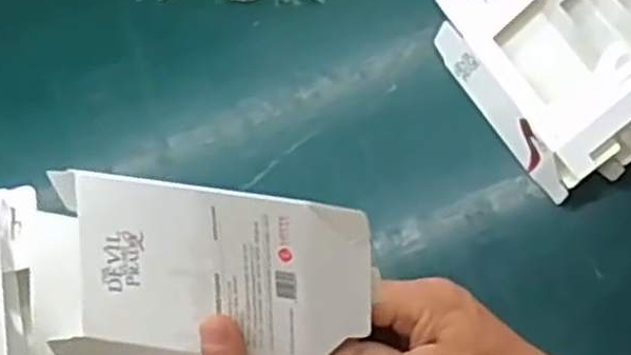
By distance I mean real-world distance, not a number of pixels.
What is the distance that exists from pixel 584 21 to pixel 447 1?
12.1 cm

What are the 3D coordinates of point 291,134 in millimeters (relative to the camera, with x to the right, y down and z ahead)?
(-21, -39, 741)

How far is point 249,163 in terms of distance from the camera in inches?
28.74

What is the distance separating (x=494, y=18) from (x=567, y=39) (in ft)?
0.214

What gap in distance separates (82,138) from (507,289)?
40.6 cm

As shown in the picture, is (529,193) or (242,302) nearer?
(242,302)

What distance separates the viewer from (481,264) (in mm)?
669

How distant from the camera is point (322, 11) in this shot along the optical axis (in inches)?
31.16

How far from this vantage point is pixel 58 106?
2.597 feet

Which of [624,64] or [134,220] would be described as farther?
[624,64]

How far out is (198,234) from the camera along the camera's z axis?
42.4 cm

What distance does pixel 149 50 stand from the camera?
0.805m

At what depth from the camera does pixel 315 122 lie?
0.743 metres

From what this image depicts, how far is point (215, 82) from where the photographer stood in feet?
2.552

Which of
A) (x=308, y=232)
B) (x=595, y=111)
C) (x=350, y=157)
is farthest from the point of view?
(x=350, y=157)

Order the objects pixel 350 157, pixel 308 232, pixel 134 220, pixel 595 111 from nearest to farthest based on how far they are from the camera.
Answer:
pixel 308 232 → pixel 134 220 → pixel 595 111 → pixel 350 157

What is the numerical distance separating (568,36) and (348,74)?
202mm

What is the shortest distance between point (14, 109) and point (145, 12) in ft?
0.505

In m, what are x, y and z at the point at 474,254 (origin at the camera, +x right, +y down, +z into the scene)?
(0.134, 0.065, 0.671)

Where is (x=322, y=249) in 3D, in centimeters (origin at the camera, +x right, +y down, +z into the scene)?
(0.4, 3.5, 40.0)

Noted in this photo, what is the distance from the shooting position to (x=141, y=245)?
443mm

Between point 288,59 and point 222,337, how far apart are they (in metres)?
0.406

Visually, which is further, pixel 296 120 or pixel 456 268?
pixel 296 120
